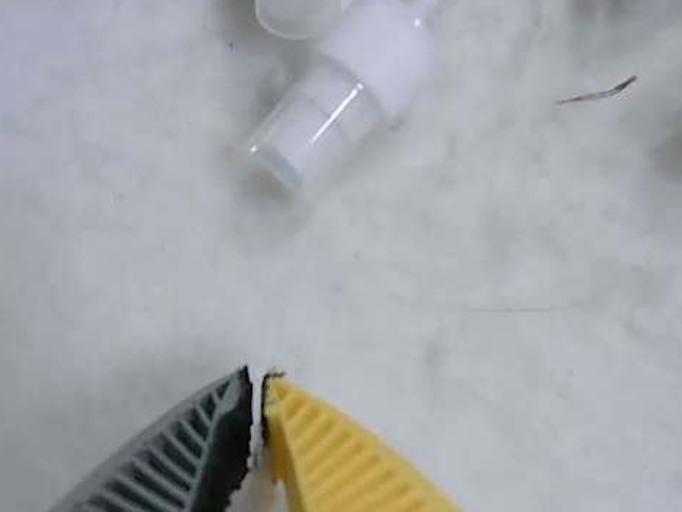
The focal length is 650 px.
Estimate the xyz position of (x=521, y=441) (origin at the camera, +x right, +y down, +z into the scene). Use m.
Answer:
(0.037, 0.038, 0.135)

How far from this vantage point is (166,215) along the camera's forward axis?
0.15 meters

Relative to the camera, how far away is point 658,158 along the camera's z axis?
14.3 centimetres

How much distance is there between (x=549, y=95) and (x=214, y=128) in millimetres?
75

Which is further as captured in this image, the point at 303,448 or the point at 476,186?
the point at 476,186

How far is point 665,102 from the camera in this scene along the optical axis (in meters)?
0.14

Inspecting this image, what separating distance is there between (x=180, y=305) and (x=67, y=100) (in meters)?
0.06

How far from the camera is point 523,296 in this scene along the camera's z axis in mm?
141

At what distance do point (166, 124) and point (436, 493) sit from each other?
0.10 meters

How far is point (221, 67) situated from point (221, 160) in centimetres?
2.3

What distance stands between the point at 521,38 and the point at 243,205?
7.2cm

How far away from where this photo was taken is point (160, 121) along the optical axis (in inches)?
6.06

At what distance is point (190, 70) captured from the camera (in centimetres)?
15.6

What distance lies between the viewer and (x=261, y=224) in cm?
14.8

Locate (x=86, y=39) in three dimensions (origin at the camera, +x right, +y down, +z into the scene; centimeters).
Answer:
(-6.2, -5.3, 15.9)

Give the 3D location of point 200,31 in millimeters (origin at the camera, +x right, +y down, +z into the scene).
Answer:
(-33, -53, 157)

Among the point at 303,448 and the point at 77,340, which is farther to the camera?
the point at 77,340

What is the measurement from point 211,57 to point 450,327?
0.275 feet

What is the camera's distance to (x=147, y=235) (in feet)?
0.49

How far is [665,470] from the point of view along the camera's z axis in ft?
0.43

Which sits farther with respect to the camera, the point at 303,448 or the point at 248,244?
the point at 248,244
